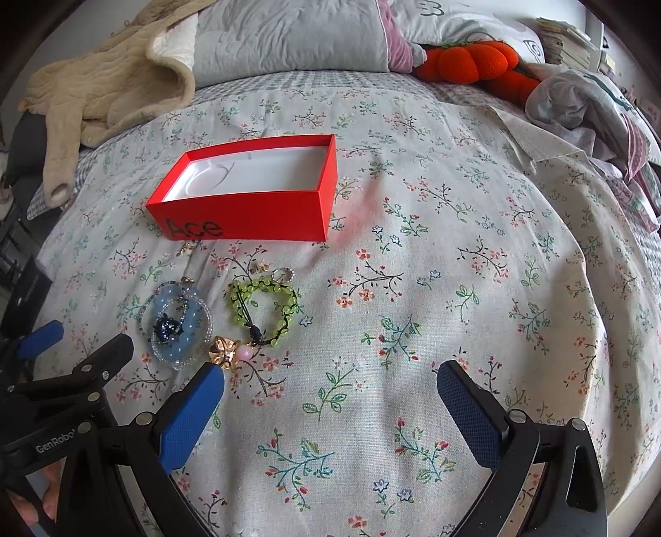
The distance from the camera to the spot at pixel (254, 321) is 0.186 m.
Between the spot at pixel (300, 478) and the spot at pixel (243, 166), the one that comes first in depth is the spot at pixel (300, 478).
Relative to the camera, the spot at pixel (480, 274) sits at a depth of 0.196 m.
The photo places the spot at pixel (397, 79) at a depth of 0.469 m.
